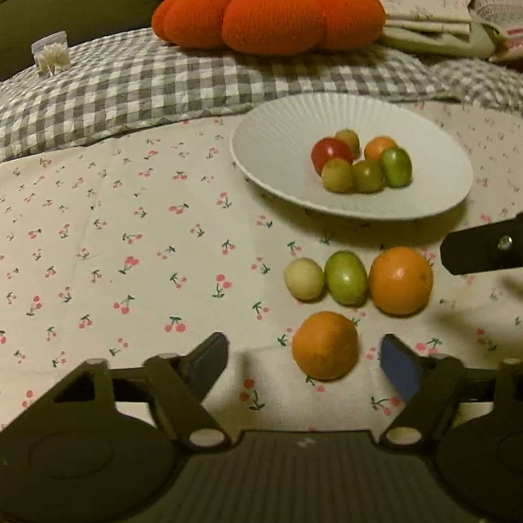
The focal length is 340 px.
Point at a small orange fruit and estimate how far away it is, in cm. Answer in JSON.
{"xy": [400, 275], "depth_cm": 19.1}
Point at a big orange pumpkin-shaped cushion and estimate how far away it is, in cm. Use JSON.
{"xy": [268, 18], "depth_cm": 31.8}
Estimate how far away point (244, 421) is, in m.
0.16
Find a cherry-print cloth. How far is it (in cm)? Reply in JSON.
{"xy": [125, 249], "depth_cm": 23.3}
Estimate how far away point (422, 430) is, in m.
0.06
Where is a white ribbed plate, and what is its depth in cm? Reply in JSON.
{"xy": [273, 142], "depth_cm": 29.1}
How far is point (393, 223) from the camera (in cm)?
26.0
